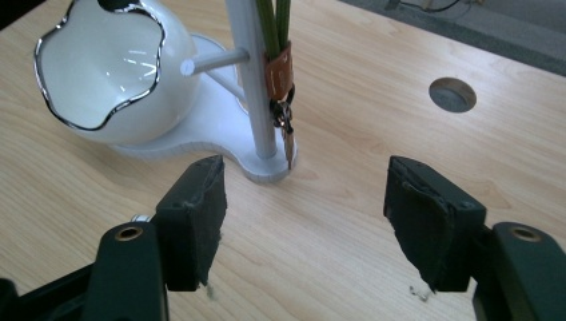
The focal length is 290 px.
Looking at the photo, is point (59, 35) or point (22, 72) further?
point (22, 72)

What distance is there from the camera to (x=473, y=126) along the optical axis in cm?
29.7

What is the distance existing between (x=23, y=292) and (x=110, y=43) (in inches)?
9.00

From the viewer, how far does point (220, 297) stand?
0.232 metres

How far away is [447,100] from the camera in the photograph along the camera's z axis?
0.314 m

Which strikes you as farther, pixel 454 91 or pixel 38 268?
pixel 454 91

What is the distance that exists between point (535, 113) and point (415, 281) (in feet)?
0.744

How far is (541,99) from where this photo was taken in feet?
1.013

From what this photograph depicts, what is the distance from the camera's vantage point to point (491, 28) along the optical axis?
1268mm

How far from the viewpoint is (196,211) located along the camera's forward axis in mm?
70

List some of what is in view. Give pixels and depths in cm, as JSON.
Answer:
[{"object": "key", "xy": [280, 104], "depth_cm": 20.9}]

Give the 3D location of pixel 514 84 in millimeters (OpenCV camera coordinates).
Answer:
(258, -83, 319)

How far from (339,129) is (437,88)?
4.90 inches

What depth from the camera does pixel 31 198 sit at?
278 mm

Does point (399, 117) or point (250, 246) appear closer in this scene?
point (250, 246)

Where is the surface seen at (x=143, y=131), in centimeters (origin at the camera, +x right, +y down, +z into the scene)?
(-11.5, -2.3, 23.9)

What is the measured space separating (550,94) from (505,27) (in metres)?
1.287

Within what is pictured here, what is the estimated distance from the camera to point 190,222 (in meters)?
0.068
